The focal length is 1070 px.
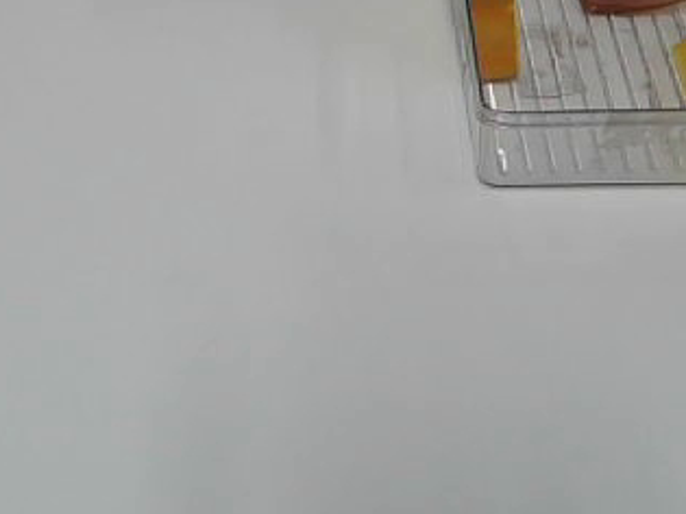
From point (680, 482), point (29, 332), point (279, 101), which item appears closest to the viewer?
point (680, 482)

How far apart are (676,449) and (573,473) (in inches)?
1.54

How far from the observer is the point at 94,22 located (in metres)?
0.536

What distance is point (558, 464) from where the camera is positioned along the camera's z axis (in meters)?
0.392

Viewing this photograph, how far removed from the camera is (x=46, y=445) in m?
0.390

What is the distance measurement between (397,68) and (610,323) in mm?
167

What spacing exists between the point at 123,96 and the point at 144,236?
8.7cm

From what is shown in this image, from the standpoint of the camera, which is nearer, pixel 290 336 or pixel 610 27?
pixel 290 336

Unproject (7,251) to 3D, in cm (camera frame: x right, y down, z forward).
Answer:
(-14.1, -0.2, 44.5)

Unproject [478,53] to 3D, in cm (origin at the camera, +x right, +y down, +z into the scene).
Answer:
(6.0, -9.0, 47.7)

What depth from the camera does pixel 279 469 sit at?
0.387 meters

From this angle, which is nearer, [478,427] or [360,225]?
[478,427]

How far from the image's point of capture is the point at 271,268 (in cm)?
44.3

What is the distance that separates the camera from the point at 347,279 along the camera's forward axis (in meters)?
0.440

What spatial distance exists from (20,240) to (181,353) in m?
0.092

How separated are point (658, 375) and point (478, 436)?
0.075 metres

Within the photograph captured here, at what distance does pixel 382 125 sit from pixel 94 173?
0.437 feet

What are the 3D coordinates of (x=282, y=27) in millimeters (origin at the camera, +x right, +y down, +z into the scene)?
(-31, -116, 537)

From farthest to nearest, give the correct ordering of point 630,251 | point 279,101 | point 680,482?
point 279,101
point 630,251
point 680,482

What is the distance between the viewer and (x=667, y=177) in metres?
0.474

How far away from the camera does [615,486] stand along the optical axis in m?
0.387

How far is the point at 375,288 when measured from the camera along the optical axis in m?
0.438

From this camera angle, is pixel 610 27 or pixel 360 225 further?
pixel 610 27
